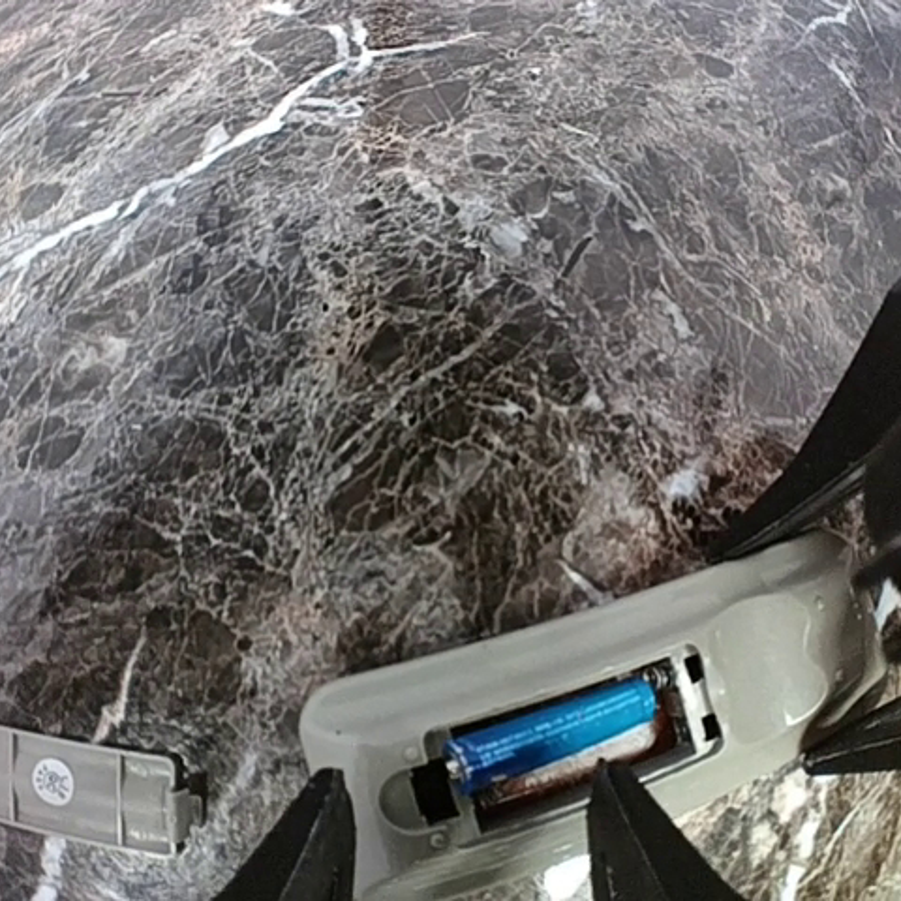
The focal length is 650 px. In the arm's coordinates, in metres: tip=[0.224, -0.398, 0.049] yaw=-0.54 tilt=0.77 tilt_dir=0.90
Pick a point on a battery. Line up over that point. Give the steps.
Battery: at (507, 749)
Spot straight below the gripper: (466, 786)
Error right in the picture ≈ 0.007 m
Error up in the picture ≈ 0.005 m
Picture right, in the arm's axes = (cos(yaw), sin(yaw)) = (cos(-0.54), sin(-0.54)) = (0.858, -0.514)
Picture up, in the arm's axes = (-sin(yaw), cos(yaw)) = (0.514, 0.858)
Move = error right × picture right + error up × picture up = 0.007 × (0.858, -0.514) + 0.005 × (0.514, 0.858) = (0.009, 0.001) m
Target = tip + move = (0.224, -0.398) + (0.009, 0.001) = (0.233, -0.397) m
Distance to move = √(0.009² + 0.001²) = 0.009 m
Already lined up (within 0.02 m)? 0.009 < 0.02, so yes
